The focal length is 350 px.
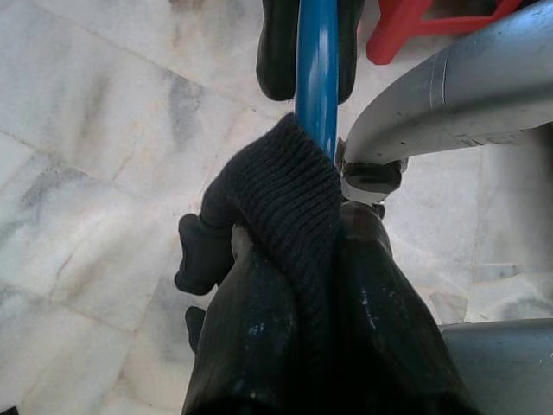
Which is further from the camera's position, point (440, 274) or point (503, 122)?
point (440, 274)

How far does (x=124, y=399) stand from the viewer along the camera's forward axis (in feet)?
2.292

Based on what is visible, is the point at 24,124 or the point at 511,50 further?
the point at 24,124

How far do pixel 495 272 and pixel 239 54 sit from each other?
2.731 feet

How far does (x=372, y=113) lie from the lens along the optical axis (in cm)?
38.0

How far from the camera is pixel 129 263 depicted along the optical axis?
75.1 cm

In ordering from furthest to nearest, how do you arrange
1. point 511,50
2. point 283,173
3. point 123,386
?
point 123,386
point 511,50
point 283,173

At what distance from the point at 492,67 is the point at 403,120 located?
93 millimetres

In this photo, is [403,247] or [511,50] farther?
[403,247]

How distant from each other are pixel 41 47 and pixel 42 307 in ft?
1.989

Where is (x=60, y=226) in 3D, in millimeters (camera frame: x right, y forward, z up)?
(-470, 753, -43)

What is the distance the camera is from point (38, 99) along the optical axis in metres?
0.806

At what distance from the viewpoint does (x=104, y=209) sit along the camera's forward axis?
0.769 m

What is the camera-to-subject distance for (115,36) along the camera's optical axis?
84.9 cm

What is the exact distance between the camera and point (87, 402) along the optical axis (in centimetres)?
69.2

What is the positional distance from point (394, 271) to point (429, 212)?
865 mm

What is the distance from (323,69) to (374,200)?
1.370 feet

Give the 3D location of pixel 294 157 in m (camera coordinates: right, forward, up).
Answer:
(0.004, 0.069, 0.010)

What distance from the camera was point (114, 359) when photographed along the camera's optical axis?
2.333 ft

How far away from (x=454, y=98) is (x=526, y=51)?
59mm

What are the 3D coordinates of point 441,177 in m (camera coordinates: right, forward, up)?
(0.416, 0.870, 0.074)

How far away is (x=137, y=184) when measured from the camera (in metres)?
0.786

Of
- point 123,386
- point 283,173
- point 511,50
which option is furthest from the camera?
point 123,386
